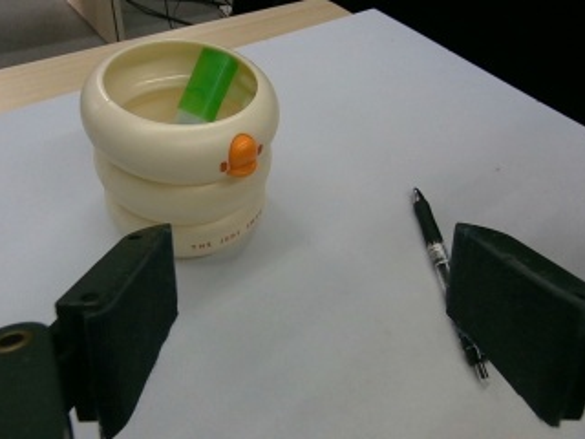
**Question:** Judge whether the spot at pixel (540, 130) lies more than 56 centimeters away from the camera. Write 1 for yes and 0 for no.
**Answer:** 0

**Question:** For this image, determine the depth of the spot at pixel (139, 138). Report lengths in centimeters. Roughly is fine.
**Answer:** 18 centimeters

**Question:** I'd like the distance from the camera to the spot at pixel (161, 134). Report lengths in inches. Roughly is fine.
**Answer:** 7 inches

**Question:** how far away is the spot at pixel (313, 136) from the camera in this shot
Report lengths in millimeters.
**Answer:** 352 millimeters

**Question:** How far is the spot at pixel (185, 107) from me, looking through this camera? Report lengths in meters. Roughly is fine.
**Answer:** 0.23 meters

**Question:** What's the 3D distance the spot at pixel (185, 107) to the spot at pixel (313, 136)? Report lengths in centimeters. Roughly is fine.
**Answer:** 14 centimeters

